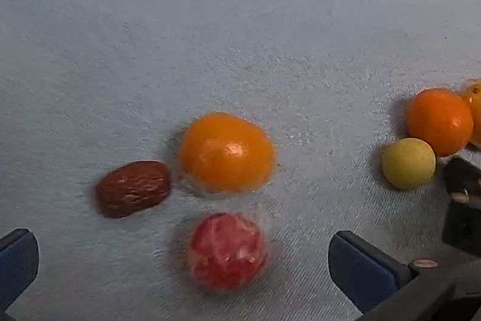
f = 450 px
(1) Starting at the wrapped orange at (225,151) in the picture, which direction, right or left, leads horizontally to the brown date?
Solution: left
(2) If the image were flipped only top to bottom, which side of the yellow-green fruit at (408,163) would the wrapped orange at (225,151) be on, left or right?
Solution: left
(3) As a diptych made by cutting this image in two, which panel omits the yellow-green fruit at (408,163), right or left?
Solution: left
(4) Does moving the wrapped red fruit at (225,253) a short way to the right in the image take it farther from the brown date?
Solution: yes
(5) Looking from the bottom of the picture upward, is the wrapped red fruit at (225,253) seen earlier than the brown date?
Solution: yes
